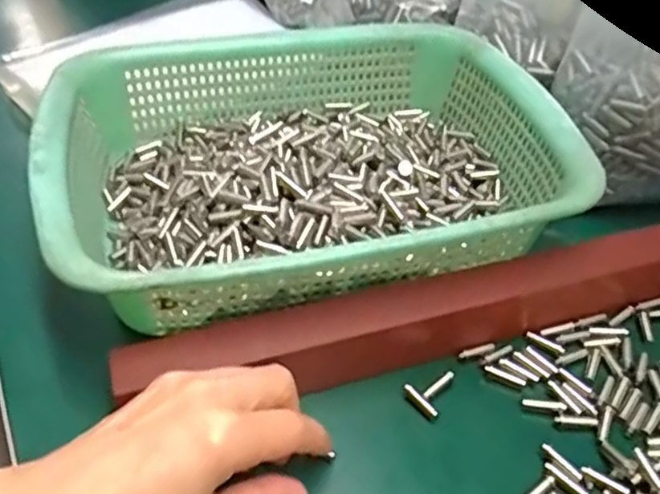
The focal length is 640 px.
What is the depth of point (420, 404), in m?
0.315
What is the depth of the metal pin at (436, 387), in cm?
32.3
